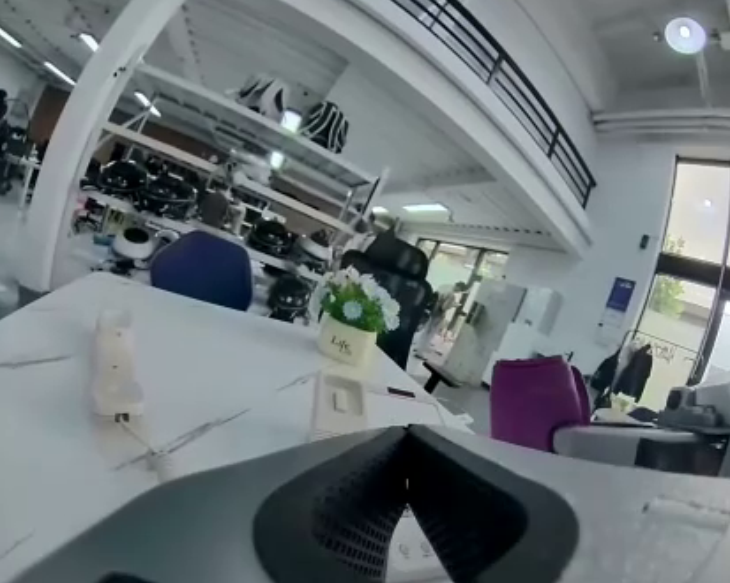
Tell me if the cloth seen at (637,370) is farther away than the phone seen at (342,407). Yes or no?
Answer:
yes
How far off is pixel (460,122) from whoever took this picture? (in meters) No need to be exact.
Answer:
It's roughly 1.92 m from the lens.
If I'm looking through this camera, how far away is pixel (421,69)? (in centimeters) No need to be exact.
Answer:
The depth is 168 cm.
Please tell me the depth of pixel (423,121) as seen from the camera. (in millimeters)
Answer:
2465 mm, roughly.
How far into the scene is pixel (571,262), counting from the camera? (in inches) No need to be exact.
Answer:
Roughly 125 in.
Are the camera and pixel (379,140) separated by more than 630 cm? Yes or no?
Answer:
no
